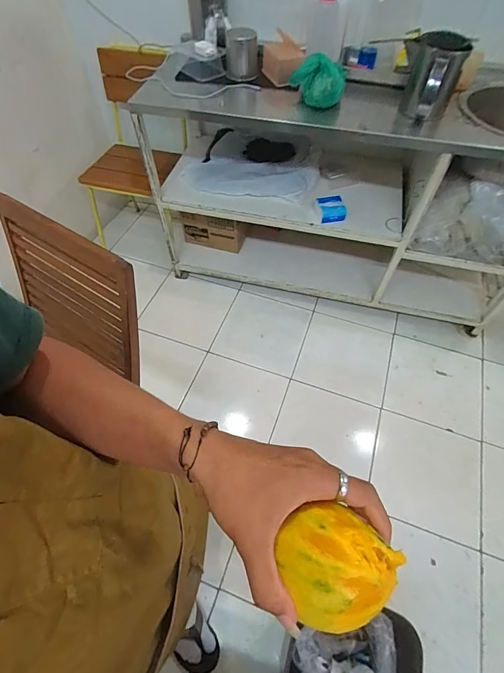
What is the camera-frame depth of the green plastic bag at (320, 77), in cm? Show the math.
Opposite edges: (317, 52), (317, 110)
Real span across the view: about 18.2 cm
Apparent span = 110 - 52 = 58 px
Focal length: about 340 px
Depth = focal length * real span / apparent span = 340 * 18.2 / 58 = 106.7 cm
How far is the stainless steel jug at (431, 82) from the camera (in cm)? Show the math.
Opposite edges: (434, 31), (434, 121)
Real span across the view: about 27.1 cm
Apparent span = 121 - 31 = 90 px
Depth = focal length * real span / apparent span = 340 * 27.1 / 90 = 102.4 cm
